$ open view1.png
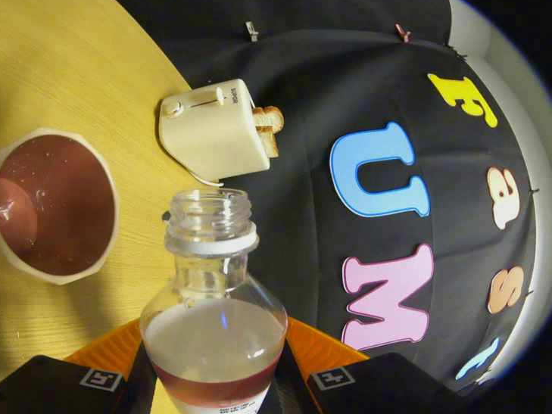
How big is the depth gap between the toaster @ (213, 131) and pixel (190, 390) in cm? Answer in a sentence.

Measured from the camera, the toaster @ (213, 131) sits behind pixel (190, 390) by 26.9 centimeters.

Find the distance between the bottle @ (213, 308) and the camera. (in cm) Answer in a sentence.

As far as I can tell, the bottle @ (213, 308) is 8.5 centimeters from the camera.

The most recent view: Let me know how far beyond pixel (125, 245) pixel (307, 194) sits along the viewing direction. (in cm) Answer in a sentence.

Pixel (307, 194) sits deeper in the scene than pixel (125, 245), by 43.9 centimeters.

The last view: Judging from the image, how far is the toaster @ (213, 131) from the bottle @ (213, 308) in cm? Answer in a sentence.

The actual distance between the toaster @ (213, 131) and the bottle @ (213, 308) is close to 32.0 centimeters.

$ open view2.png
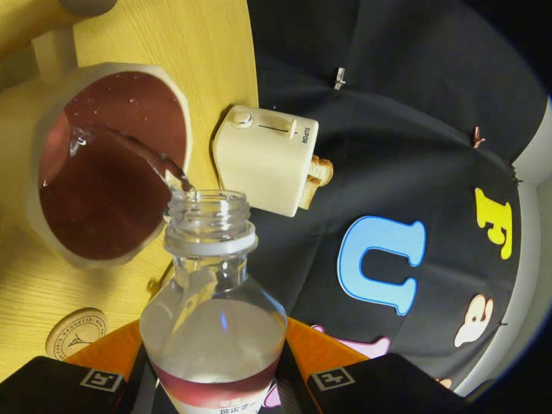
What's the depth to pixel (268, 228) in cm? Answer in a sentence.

Pixel (268, 228) sits 70.0 centimeters from the camera.

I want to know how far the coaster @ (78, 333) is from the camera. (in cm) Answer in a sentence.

From where the picture was taken, the coaster @ (78, 333) is about 15.5 centimeters away.

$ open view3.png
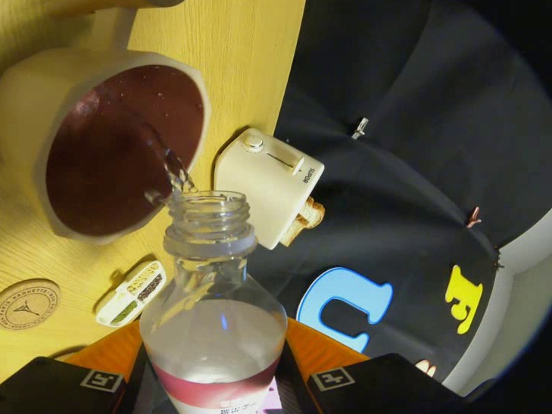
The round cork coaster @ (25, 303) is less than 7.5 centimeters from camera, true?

no

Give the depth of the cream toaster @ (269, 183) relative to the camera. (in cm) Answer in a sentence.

The camera sees the cream toaster @ (269, 183) at a depth of 36.3 centimeters.

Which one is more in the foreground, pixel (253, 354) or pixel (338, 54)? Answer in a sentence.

Between pixel (253, 354) and pixel (338, 54), the one closer to the camera is pixel (253, 354).

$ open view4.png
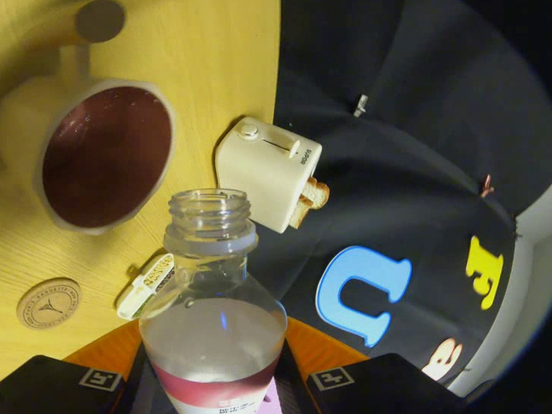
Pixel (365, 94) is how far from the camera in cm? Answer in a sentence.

As far as I can tell, pixel (365, 94) is 87.4 centimeters from the camera.

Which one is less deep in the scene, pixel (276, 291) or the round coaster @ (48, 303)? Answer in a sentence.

Of pixel (276, 291) and the round coaster @ (48, 303), nearest the camera position is the round coaster @ (48, 303).

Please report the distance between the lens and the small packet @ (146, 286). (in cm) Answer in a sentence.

The z-distance from the camera to the small packet @ (146, 286) is 34.8 centimeters.

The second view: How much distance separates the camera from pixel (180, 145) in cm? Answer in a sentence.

The camera is separated from pixel (180, 145) by 10.3 centimeters.

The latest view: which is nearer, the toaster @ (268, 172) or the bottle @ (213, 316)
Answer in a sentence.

Of the toaster @ (268, 172) and the bottle @ (213, 316), the lower depth value goes to the bottle.

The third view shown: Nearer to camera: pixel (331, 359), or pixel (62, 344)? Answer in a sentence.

Looking at pixel (331, 359) and pixel (62, 344), what sits nearer the lens is pixel (331, 359).

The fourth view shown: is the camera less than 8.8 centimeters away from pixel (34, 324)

no

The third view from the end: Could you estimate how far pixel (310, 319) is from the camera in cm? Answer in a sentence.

Measured from the camera, pixel (310, 319) is 59.2 centimeters away.

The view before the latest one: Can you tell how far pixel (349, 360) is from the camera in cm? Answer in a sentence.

The distance between the lens and pixel (349, 360) is 8.3 centimeters.

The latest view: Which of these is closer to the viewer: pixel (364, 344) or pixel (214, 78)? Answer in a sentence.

The nearer to the camera, of pixel (364, 344) and pixel (214, 78), is pixel (214, 78).

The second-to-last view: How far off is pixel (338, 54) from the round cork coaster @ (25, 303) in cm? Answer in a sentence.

Between the round cork coaster @ (25, 303) and pixel (338, 54), the distance is 113.8 centimeters.

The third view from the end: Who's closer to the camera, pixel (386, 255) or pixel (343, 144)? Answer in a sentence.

Weighing pixel (386, 255) against pixel (343, 144) for camera distance, the nearer is pixel (386, 255).

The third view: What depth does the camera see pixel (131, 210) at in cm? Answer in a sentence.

The scene depth at pixel (131, 210) is 9.5 centimeters.

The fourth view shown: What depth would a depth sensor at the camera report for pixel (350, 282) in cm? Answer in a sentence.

Pixel (350, 282) has a depth from the camera of 67.7 centimeters.

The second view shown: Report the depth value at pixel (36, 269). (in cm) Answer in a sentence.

The distance between the lens and pixel (36, 269) is 11.4 centimeters.

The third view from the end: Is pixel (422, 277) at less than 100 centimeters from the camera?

yes

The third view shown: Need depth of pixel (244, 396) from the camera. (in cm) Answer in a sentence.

Pixel (244, 396) lies at roughly 8.4 centimeters from the camera.

